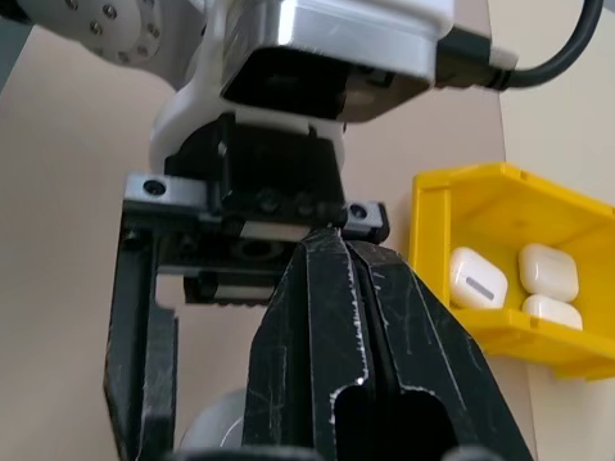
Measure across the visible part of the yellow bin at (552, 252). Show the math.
Physical span ≈ 12.4 cm
Edge pixels: (519, 358), (571, 192)
Span in the image = √((571 − 519)² + (358 − 192)²) = 174 px
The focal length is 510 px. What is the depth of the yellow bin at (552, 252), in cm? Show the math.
Depth = focal length × physical span ÷ span in the image = 510 × 12.4 ÷ 174 = 36.3 cm
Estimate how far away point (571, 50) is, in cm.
14.1
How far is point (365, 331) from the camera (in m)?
0.065
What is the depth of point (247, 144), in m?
0.138
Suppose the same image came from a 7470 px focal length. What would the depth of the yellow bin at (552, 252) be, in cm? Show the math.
Depth = focal length × physical span ÷ span in the image = 7470 × 12.4 ÷ 174 = 532.3 cm
